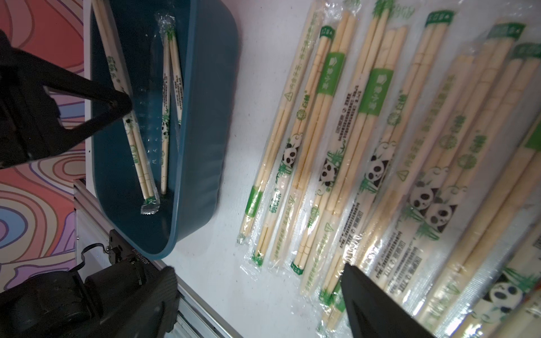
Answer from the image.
Input: Please give the three-axis offset from the jaws to the teal storage box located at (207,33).
[A] left 42mm, up 108mm, forward 101mm [B] right 42mm, down 108mm, forward 101mm [C] right 42mm, up 108mm, forward 101mm [D] left 42mm, down 108mm, forward 101mm
Output: A
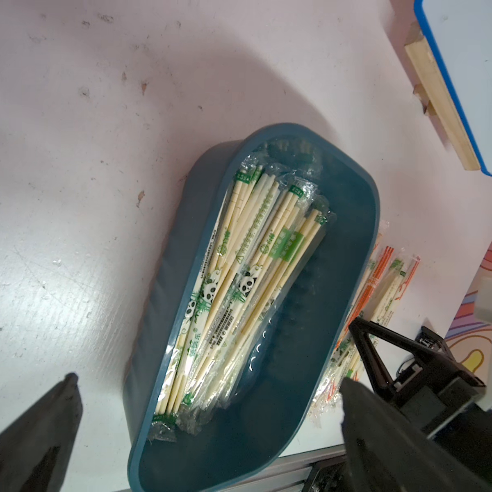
Input: Please give the three-axis offset from the jaws to the shallow teal-blue plastic storage box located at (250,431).
[A] right 41mm, up 174mm, forward 91mm [B] left 41mm, down 174mm, forward 91mm [C] right 41mm, down 174mm, forward 91mm [D] left 41mm, up 174mm, forward 91mm
Output: C
